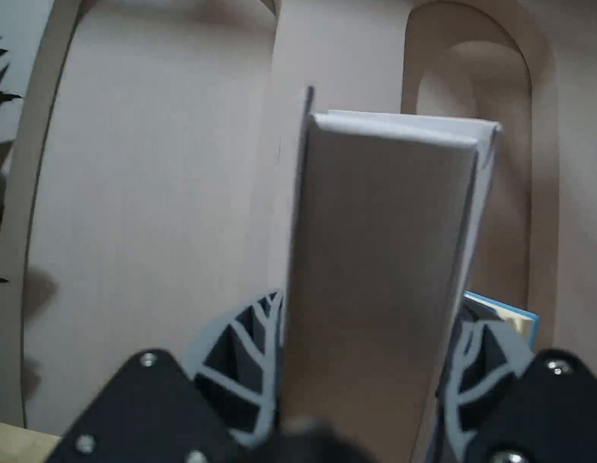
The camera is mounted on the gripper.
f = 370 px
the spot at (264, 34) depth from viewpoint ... 144.0 cm
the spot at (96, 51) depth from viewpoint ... 136.3 cm
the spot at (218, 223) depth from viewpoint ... 142.5 cm
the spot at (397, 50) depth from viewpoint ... 132.0 cm
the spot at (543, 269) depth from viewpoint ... 150.3 cm
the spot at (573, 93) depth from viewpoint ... 144.1 cm
